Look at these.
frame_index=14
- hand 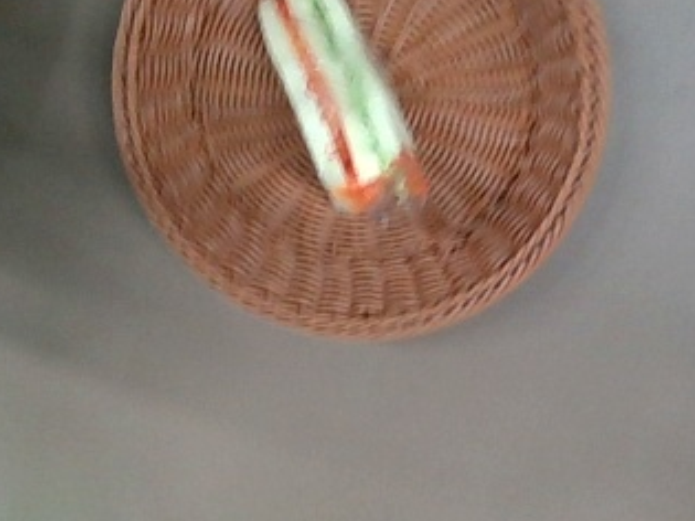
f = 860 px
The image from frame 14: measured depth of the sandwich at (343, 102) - 45.8 cm
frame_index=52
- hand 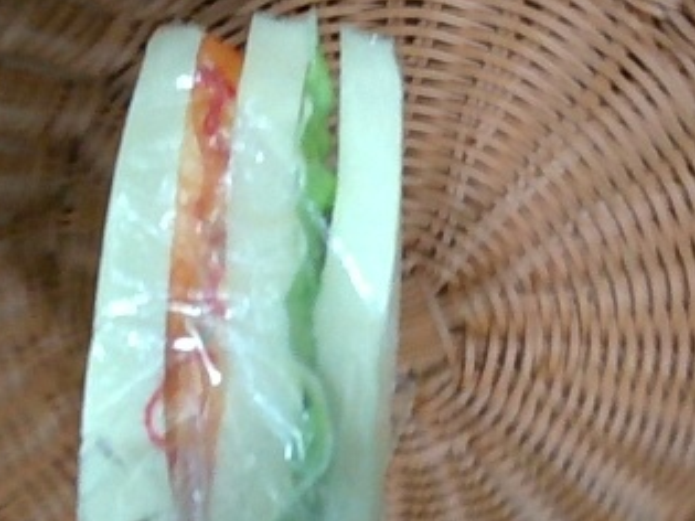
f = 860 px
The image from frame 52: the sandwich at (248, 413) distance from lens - 11.3 cm
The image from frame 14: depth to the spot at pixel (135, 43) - 50.6 cm
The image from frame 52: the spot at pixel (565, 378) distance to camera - 24.7 cm
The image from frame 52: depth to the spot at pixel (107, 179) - 26.0 cm
